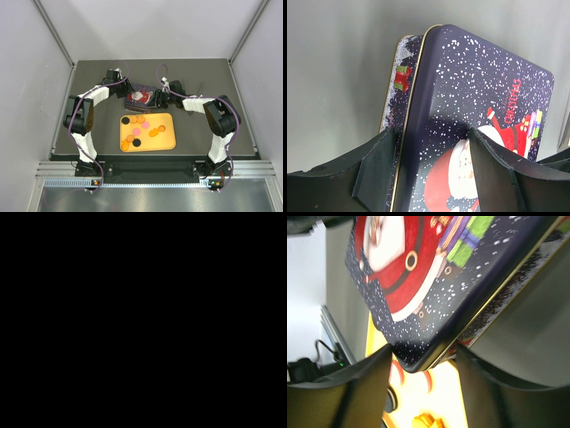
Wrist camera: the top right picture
Q: Is it the spot at <311, 80> or the spot at <561, 90> that's closer to the camera?
A: The spot at <311, 80>
Q: Distance of the lid at <478, 102> relative to the spot at <561, 90>, in millimeters?
A: 281 millimeters
Q: Let me know the depth of the lid at <478, 102>. Answer in millimeters.
A: 144 millimeters
Q: Estimate the camera's range to the spot at <425, 187>. Answer in millimeters.
A: 131 millimeters
